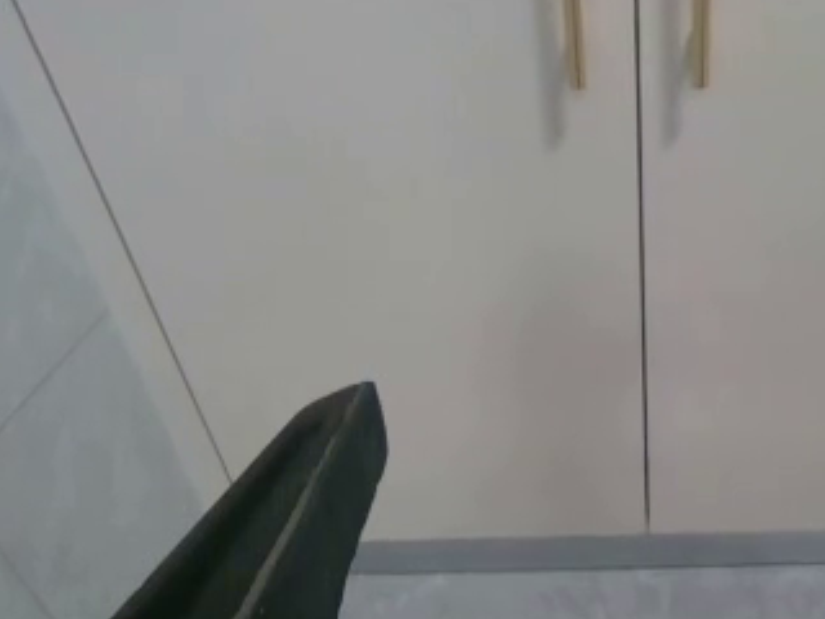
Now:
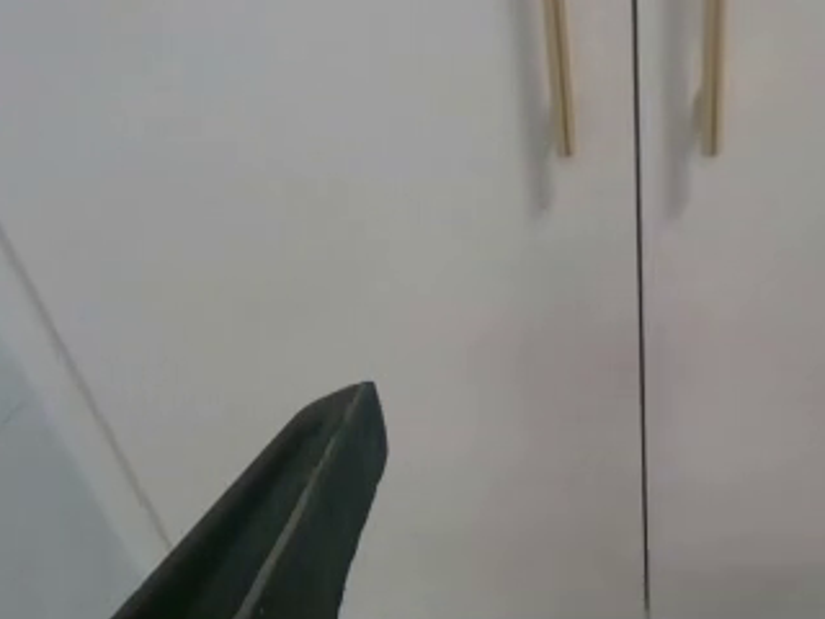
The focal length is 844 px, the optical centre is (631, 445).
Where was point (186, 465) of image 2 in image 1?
[239, 377]
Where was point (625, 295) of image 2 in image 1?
[627, 216]
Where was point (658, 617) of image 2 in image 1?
[657, 527]
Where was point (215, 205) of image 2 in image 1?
[276, 134]
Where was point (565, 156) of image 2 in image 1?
[577, 88]
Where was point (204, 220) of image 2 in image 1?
[266, 148]
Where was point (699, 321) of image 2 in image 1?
[692, 239]
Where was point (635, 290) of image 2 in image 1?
[636, 211]
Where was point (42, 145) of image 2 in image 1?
[131, 81]
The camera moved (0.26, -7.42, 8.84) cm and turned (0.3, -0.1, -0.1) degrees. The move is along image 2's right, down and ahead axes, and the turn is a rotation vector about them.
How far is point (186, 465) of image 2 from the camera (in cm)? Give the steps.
In image 1: (239, 377)
Lens distortion: small
Corrected for the turn = (239, 377) rotated by (-0.3, 0.1, 0.1) degrees = (241, 381)
Parallax in y = 381 - 465 = -84 px
Pixels from centre = 381 - 445 = -64 px
Depth = (focal length * move down - pixels from centre * move ahead) / parallax = (844 * (-7.42) - (-64) * 8.84) / (-84) = (-6262.48 - (-565.76)) / (-84) = -5696.72 / (-84) = 67.8 cm
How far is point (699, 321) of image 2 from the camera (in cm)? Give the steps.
In image 1: (692, 239)
Lens distortion: small
Corrected for the turn = (692, 239) rotated by (-0.3, 0.1, 0.1) degrees = (694, 244)
Parallax in y = 244 - 321 = -77 px
Pixels from centre = 244 - 445 = -201 px
Depth = (focal length * move down - pixels from centre * move ahead) / parallax = (844 * (-7.42) - (-201) * 8.84) / (-77) = (-6262.48 - (-1776.84)) / (-77) = -4485.64 / (-77) = 58.3 cm
